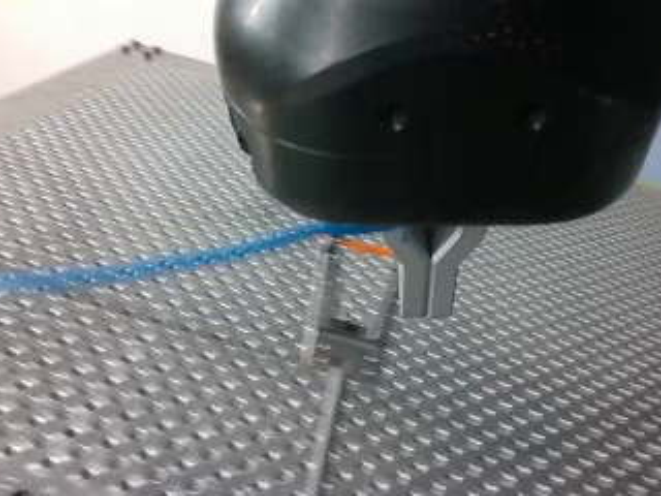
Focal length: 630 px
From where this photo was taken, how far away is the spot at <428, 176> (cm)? 9.3
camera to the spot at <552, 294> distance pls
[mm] 537
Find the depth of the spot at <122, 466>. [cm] 32.3
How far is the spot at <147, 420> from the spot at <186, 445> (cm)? 2.7
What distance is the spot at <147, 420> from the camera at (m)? 0.348
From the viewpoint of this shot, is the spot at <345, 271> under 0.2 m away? no
